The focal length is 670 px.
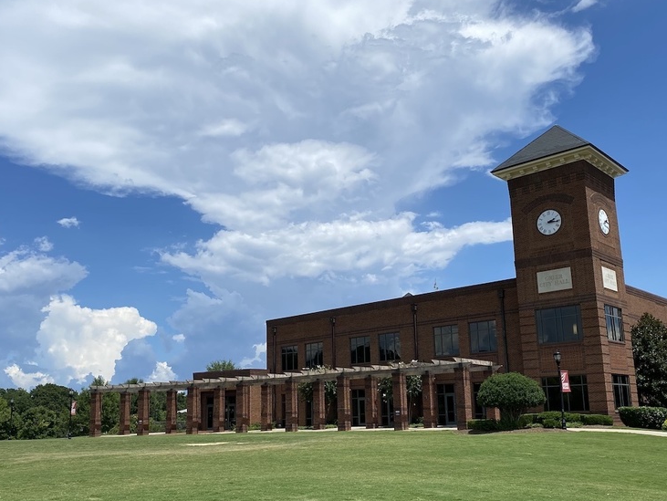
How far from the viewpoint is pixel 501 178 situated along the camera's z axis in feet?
149

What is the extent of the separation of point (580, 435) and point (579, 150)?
20063 millimetres

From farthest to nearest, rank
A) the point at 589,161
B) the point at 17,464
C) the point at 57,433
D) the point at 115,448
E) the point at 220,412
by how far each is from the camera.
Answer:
1. the point at 57,433
2. the point at 220,412
3. the point at 589,161
4. the point at 115,448
5. the point at 17,464

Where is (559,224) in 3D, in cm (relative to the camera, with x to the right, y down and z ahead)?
(1422, -162, 4210)

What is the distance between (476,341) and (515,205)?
391 inches

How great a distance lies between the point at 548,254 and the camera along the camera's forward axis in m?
42.1

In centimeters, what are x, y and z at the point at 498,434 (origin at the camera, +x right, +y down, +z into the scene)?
(726, 811, 2893)

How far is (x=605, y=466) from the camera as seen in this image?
59.2 feet

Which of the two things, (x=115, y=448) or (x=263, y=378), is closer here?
(x=115, y=448)

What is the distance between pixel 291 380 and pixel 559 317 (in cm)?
1778

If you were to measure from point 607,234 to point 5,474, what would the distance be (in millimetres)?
37017

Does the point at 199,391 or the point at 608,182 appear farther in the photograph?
the point at 199,391

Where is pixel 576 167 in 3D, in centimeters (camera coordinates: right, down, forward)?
(1518, -515, 4211)

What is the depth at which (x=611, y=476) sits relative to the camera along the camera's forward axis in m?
16.2

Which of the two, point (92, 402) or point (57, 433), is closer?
point (92, 402)

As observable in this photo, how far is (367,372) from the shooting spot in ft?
136

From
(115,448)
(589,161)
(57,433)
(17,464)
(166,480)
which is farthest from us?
(57,433)

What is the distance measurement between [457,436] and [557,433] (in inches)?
175

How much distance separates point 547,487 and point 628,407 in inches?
1081

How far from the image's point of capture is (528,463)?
18.6 metres

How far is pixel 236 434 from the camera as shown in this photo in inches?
1595

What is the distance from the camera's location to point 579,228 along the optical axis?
41.1 m

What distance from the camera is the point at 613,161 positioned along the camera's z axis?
144 ft
